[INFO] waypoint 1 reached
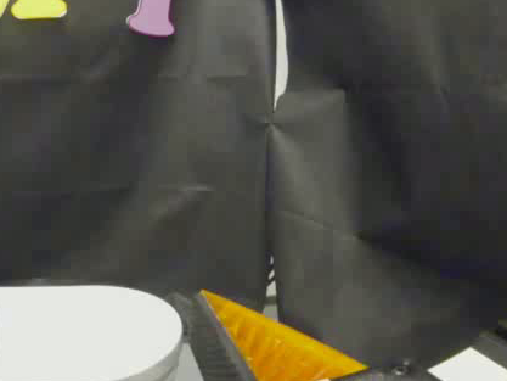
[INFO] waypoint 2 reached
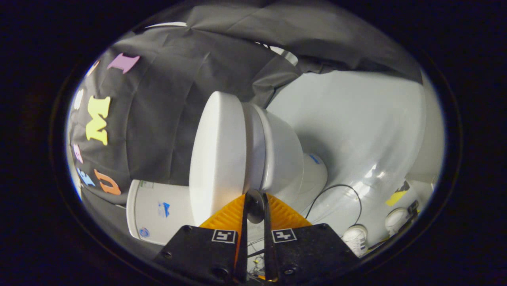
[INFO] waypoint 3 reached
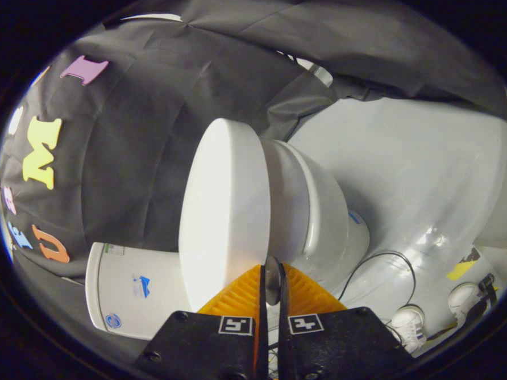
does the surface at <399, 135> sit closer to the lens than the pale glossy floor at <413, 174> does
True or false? False.
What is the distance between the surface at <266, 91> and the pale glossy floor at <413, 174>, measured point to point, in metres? 0.740
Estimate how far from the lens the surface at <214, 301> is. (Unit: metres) 0.087
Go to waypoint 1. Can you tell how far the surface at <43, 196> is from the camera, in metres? 1.082
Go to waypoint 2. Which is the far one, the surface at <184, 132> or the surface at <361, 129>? surface at <184, 132>
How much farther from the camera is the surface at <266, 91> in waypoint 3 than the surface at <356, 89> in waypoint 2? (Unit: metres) 0.410
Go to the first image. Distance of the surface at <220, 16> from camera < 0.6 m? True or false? False.
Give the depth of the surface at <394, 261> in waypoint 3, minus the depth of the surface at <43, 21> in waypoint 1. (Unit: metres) -0.583
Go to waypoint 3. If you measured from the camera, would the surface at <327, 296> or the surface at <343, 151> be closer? surface at <327, 296>
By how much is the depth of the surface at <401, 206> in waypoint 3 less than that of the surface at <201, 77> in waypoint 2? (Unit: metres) 0.338
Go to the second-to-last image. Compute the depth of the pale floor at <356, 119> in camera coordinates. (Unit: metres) 0.350
